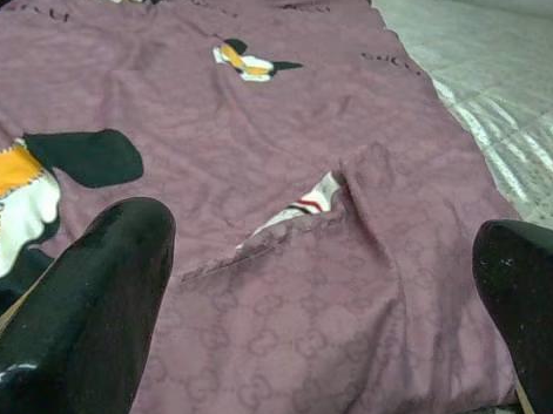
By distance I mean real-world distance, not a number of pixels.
distance between pixel (409, 116) and pixel (63, 55):
0.420 m
distance between pixel (191, 307) and the purple blanket at (268, 131):
0.288 m
distance between pixel (292, 277) and pixel (303, 178):
0.175 m
